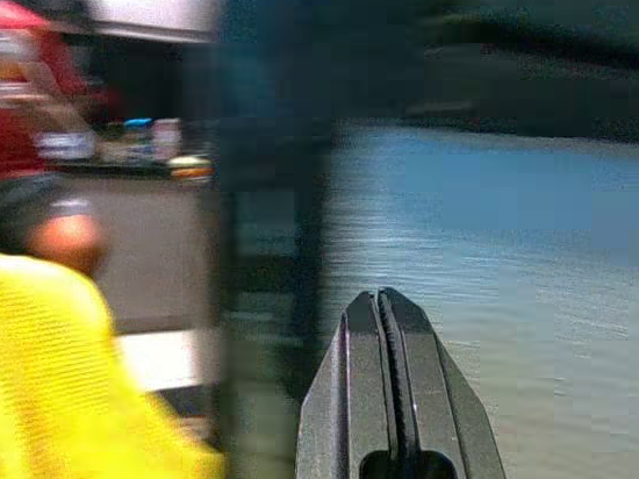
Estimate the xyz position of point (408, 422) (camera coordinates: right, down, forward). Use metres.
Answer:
(0.013, 0.027, 0.069)

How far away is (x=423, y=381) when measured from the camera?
0.243 feet

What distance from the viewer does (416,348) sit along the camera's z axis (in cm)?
8.0

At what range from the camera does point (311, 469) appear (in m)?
0.07

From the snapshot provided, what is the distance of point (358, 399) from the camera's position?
0.236ft

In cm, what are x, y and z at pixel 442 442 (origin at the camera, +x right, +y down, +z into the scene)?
(1.8, 2.9, 6.7)

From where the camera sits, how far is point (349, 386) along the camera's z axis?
0.07 metres

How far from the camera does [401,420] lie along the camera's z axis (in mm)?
69

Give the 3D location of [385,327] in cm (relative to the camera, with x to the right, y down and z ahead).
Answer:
(1.2, 1.6, 8.5)

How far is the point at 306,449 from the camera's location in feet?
0.24

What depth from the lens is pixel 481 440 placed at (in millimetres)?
68

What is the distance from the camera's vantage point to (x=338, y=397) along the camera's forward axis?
0.242 ft
